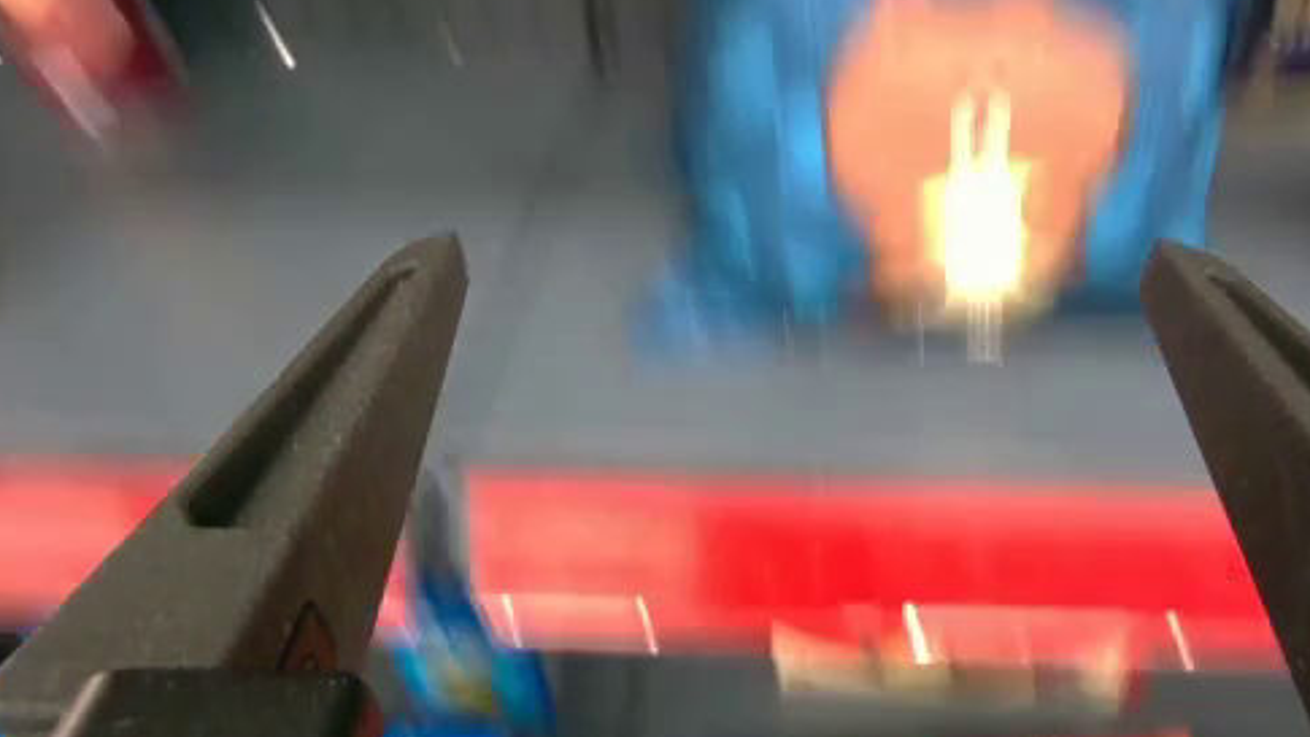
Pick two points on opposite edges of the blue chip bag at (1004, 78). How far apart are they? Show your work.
Actual size ≈ 17.0 cm
Edges: (684, 78), (1222, 78)
Apparent size = 1222 - 684 = 538 px
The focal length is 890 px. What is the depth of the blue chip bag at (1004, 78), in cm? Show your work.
Distance = focal length × actual size / apparent size = 890 × 17.0 / 538 = 28.1 cm
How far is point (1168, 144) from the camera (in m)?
0.27
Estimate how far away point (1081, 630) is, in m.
0.26
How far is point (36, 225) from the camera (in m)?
0.36
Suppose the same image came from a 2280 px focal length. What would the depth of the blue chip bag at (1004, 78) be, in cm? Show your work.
Distance = focal length × actual size / apparent size = 2280 × 17.0 / 538 = 72.0 cm
